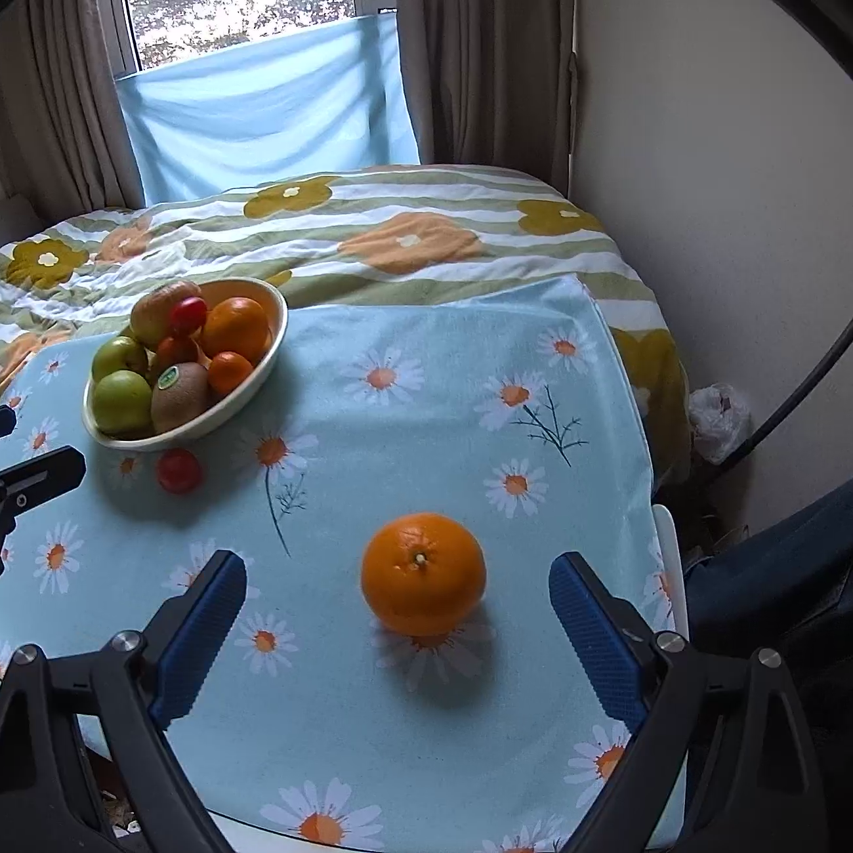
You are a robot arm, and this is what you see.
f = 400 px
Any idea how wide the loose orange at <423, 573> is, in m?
0.058 m.
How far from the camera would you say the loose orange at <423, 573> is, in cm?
16.7 cm.
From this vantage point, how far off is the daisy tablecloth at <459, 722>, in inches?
6.6 in.
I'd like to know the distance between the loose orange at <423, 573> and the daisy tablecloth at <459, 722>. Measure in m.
0.087 m.
